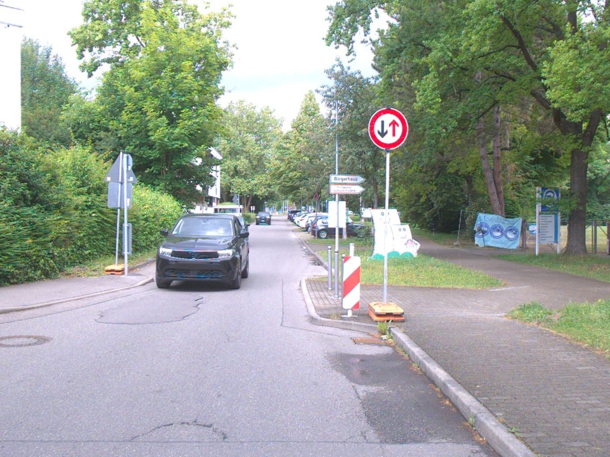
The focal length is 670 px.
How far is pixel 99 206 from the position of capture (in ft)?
60.3

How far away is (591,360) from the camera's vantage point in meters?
6.71

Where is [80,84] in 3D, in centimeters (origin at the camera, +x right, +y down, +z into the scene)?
(-1150, -704, 3423)

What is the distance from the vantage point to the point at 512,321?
9638 millimetres

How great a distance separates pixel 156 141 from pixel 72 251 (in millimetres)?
14890

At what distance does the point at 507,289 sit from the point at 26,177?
11342 mm

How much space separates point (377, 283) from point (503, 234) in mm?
23734

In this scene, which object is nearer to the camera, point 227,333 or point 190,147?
point 227,333

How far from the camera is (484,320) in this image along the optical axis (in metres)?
9.62

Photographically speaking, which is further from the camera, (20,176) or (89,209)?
(89,209)

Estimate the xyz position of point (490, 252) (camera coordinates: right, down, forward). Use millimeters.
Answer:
(9043, 1110, 32876)

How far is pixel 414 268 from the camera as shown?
19.7 m

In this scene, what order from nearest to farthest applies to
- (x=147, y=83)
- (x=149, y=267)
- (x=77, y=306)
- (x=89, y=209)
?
(x=77, y=306) → (x=89, y=209) → (x=149, y=267) → (x=147, y=83)

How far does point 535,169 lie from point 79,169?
4451 centimetres

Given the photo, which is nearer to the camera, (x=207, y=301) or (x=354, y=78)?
(x=207, y=301)

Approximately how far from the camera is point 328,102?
27593mm

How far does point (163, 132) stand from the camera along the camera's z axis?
3026 cm

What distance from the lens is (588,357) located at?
6.85m

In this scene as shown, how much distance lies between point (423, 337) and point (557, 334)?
165 centimetres

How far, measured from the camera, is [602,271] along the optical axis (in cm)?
2231

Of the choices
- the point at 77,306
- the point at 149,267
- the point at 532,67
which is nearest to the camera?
the point at 77,306

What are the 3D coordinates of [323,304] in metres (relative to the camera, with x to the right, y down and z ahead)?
(0.33, 1.30, 12.09)

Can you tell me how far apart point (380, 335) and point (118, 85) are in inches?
983
